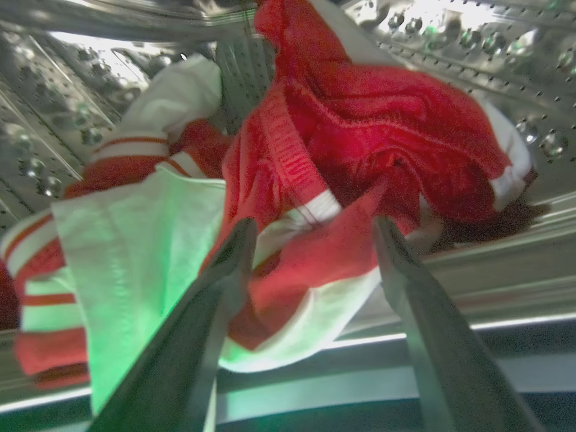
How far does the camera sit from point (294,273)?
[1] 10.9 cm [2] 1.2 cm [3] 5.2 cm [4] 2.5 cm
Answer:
[1] 10.9 cm
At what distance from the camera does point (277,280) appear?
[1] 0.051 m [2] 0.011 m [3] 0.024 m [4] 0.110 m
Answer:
[4] 0.110 m
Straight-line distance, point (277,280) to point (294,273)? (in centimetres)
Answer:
0.7 cm
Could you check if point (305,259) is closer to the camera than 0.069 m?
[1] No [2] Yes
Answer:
[1] No
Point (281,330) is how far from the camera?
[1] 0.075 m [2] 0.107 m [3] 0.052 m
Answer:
[2] 0.107 m
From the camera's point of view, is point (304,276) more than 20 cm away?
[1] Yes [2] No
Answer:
[2] No
